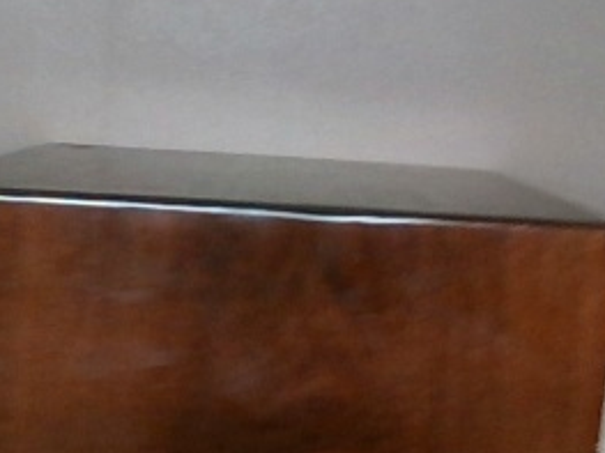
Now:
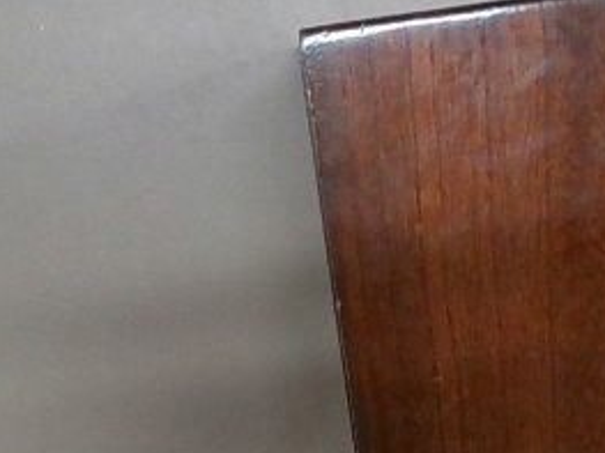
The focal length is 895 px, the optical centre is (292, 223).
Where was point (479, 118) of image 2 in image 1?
[90, 321]
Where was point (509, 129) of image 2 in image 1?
[122, 340]
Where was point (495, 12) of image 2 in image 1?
[125, 208]
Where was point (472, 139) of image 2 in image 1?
[79, 342]
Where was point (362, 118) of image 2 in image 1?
out of view
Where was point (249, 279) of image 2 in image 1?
out of view
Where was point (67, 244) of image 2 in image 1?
out of view
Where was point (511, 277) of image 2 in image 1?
out of view
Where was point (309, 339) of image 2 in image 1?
hidden
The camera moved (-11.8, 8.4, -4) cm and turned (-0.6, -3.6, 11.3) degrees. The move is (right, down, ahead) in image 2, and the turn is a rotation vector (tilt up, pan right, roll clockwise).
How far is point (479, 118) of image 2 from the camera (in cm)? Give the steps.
Match in image 1: (90, 321)
Lens distortion: small
With the camera's turn undone = (90, 321) rotated by (0.6, 3.6, -11.3) degrees = (170, 342)
Parallax in x = 170 − 479 = -309 px
Pixels from centre = 170 − 292 = -122 px
Depth = (focal length × move right − pixels from centre × move ahead) ÷ parallax = (895 × (-11.8) − (-122) × (-4)) ÷ (-309) = (-10561 − 488) ÷ (-309) = -11049 ÷ (-309) = 35.8 cm
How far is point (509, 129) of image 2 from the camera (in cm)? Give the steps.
Match in image 1: (122, 340)
Lens distortion: small
With the camera's turn undone = (122, 340) rotated by (0.6, 3.6, -11.3) degrees = (204, 355)
Parallax in x = 204 − 509 = -305 px
Pixels from centre = 204 − 292 = -88 px
Depth = (focal length × move right − pixels from centre × move ahead) ÷ parallax = (895 × (-11.8) − (-88) × (-4)) ÷ (-305) = (-10561 − 352) ÷ (-305) = -10913 ÷ (-305) = 35.8 cm
